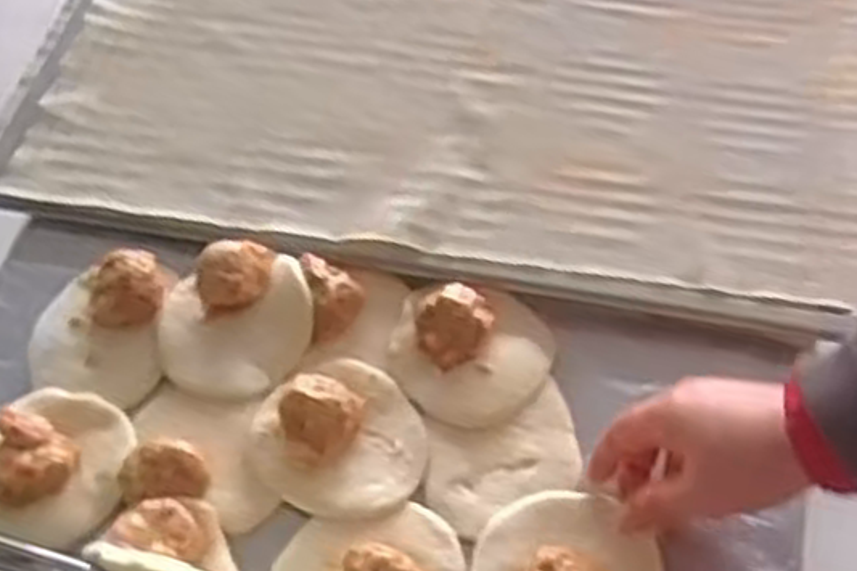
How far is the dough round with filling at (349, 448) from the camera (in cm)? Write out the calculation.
Edge pixels: (248, 440), (428, 441)
Real span ≈ 9.7 cm
Apparent span = √((428 - 248)² + (441 - 440)²) = 180 px
Focal length ≈ 1150 px
Depth = focal length · real span / apparent span = 1150 · 9.7 / 180 = 62.0 cm
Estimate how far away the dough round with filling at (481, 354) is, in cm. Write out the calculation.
Edge pixels: (387, 354), (554, 354)
Real span ≈ 9.7 cm
Apparent span = 554 - 387 = 167 px
Depth = focal length · real span / apparent span = 1150 · 9.7 / 167 = 66.8 cm
